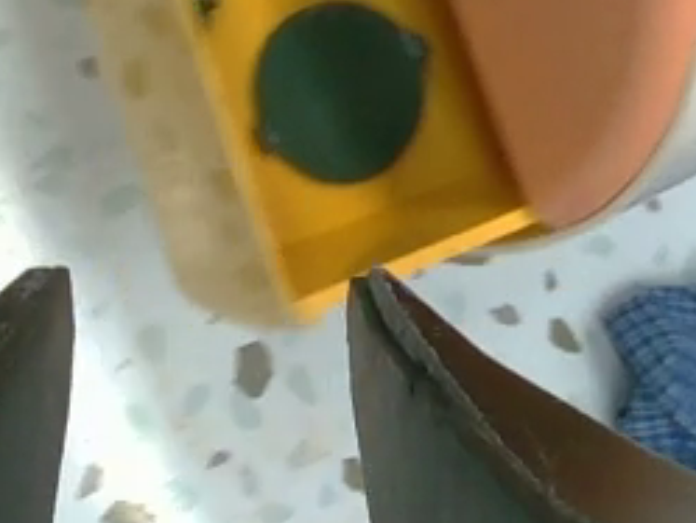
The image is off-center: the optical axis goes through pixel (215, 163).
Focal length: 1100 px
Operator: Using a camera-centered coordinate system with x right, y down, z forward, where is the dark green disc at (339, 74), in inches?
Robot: (1.4, -1.0, 12.6)
